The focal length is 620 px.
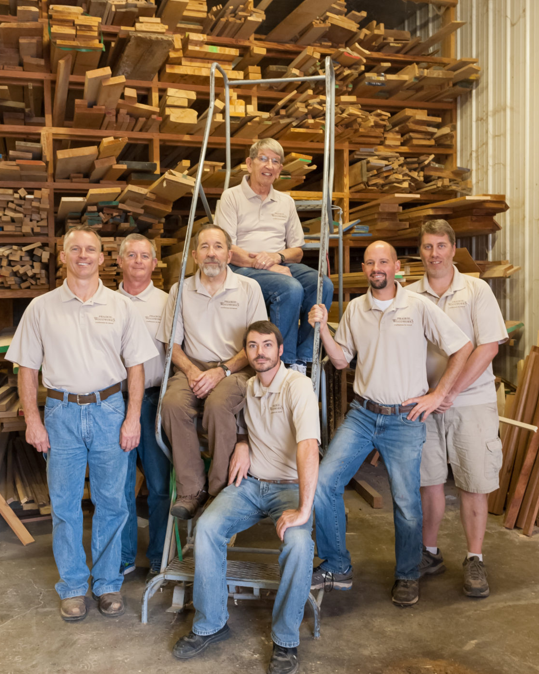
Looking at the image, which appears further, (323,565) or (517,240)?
(517,240)

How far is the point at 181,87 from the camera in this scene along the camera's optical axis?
18.8ft

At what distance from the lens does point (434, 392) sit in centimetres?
340

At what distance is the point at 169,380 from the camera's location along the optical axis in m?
3.43

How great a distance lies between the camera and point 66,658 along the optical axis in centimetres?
293

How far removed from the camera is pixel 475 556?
362cm

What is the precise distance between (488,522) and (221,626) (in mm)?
2486

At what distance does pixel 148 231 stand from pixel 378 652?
3.76m

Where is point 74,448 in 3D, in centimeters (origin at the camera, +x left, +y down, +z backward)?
(103, 59, -326)

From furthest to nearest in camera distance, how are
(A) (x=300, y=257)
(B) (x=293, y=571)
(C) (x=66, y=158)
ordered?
(C) (x=66, y=158) → (A) (x=300, y=257) → (B) (x=293, y=571)

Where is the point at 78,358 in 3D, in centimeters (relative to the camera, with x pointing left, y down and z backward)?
(99, 11, -323)

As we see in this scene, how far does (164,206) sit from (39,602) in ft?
10.0

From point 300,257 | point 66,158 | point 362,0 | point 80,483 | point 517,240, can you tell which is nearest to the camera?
point 80,483

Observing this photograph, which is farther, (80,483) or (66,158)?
(66,158)

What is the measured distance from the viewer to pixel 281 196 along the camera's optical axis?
161 inches

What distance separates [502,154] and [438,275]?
3.05 metres

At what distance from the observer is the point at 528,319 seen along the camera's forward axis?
5.65 metres

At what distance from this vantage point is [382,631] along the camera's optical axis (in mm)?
3157

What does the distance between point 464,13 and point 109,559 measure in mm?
6372

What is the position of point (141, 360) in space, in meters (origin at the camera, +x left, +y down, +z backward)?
(0.70, 0.13, -3.37)

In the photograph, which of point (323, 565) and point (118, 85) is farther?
point (118, 85)

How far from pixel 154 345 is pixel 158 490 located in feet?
2.85

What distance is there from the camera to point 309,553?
9.25 feet
